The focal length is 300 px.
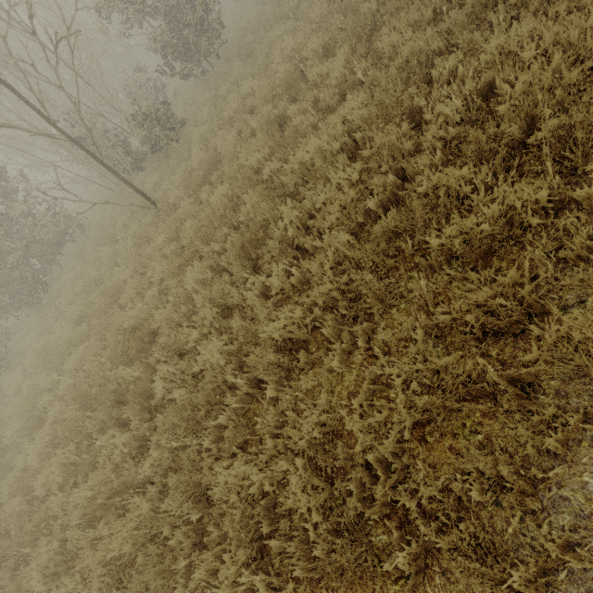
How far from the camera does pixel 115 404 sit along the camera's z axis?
564 centimetres

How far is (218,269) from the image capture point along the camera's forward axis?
5.66 metres

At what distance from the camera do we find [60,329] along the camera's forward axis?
32.8 feet

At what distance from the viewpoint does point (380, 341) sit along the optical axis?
10.5 ft

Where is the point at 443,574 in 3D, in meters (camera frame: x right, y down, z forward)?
(1.05, 1.99, 2.12)

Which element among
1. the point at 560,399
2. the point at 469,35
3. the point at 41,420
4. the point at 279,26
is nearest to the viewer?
the point at 560,399

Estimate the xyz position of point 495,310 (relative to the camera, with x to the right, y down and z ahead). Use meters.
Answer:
(1.67, 0.12, 2.49)

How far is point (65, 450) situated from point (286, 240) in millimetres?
5605

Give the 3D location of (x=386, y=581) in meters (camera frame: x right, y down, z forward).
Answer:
(0.70, 2.21, 2.30)

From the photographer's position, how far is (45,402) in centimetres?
752

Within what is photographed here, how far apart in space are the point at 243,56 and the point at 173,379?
40.6 feet

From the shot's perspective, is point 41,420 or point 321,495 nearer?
point 321,495

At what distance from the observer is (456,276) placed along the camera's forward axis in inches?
118

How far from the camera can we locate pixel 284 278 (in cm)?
428

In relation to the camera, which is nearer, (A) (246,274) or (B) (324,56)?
(A) (246,274)

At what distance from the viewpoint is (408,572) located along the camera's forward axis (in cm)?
208

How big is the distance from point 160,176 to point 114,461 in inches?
419

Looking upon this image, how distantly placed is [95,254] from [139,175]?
3831 millimetres

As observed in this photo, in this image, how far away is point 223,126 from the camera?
31.7ft

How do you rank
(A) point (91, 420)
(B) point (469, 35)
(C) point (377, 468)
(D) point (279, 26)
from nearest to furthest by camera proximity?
(C) point (377, 468) → (B) point (469, 35) → (A) point (91, 420) → (D) point (279, 26)

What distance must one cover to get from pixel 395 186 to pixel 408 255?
102 cm

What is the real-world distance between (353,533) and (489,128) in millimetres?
4167

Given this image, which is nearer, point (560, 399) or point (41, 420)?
point (560, 399)
